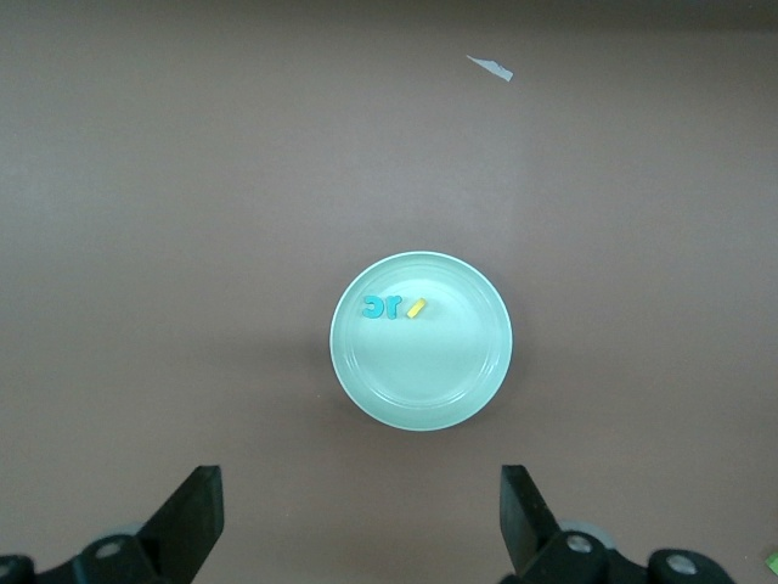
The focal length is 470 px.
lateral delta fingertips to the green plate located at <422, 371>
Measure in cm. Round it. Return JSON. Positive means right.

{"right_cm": 4}

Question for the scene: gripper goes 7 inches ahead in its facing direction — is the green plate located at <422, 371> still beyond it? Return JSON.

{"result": true}

